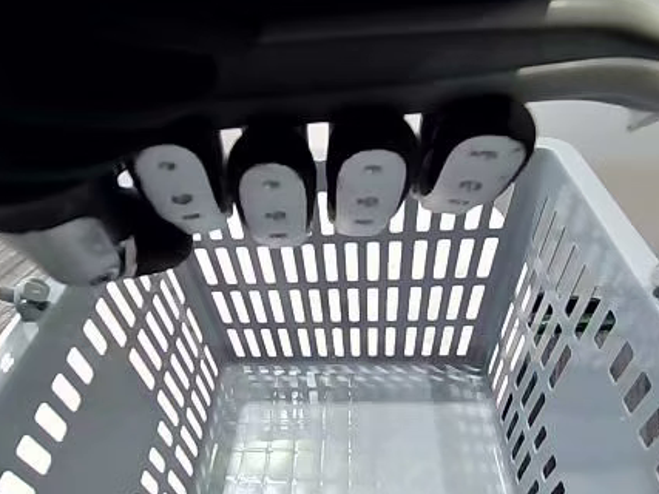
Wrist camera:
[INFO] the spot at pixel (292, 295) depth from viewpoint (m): 0.358
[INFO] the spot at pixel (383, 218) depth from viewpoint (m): 0.092
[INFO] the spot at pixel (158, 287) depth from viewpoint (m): 0.287
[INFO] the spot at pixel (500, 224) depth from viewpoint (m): 0.326
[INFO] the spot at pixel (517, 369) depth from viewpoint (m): 0.306
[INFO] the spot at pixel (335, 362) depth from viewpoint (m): 0.394
